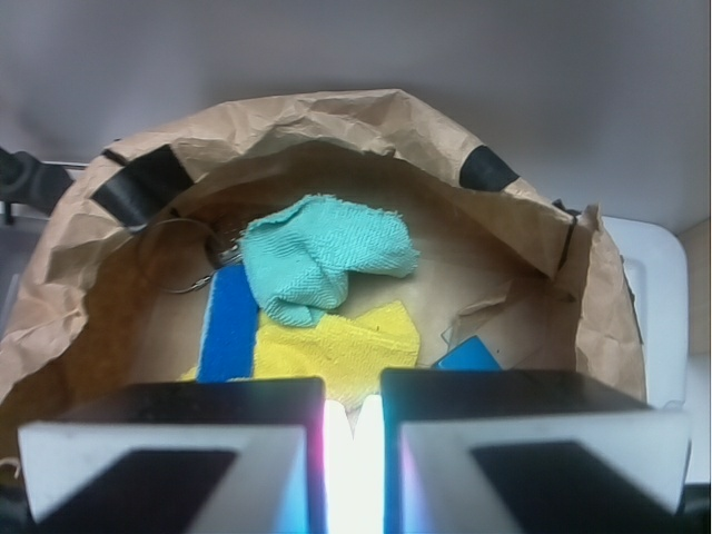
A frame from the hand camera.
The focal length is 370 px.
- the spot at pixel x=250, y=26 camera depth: 15.5 cm.
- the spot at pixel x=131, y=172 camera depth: 14.9 cm.
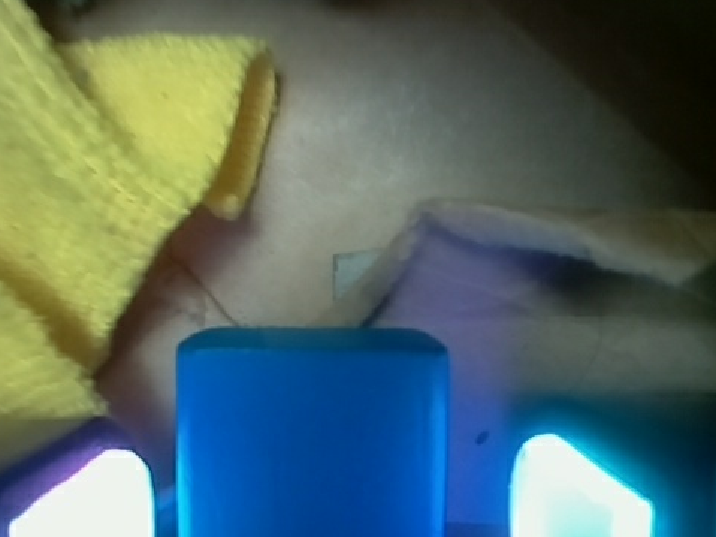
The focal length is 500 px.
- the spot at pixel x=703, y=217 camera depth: 7.0 cm.
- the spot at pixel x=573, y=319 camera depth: 7.2 cm.
